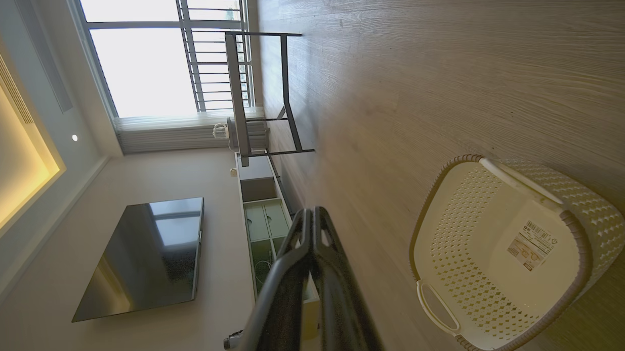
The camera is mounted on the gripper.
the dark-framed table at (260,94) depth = 336.8 cm
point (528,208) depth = 41.0 cm
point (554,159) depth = 37.8 cm
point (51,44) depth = 244.5 cm
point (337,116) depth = 117.3 cm
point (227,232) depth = 217.8 cm
